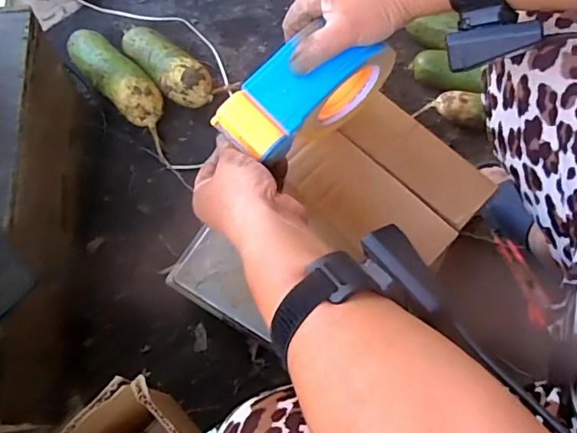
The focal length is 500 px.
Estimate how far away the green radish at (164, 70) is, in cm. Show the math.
Endpoints: (123, 34), (212, 100)
Actual span: about 19.1 cm
Apparent span = sqrt((212 - 123)^2 + (100 - 34)^2) = 111 px
Distance = focal length * actual span / apparent span = 500 * 19.1 / 111 = 86.0 cm
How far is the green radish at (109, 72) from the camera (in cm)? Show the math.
Endpoints: (72, 33), (159, 119)
Actual span: about 20.9 cm
Apparent span = sqrt((159 - 72)^2 + (119 - 33)^2) = 122 px
Distance = focal length * actual span / apparent span = 500 * 20.9 / 122 = 85.7 cm
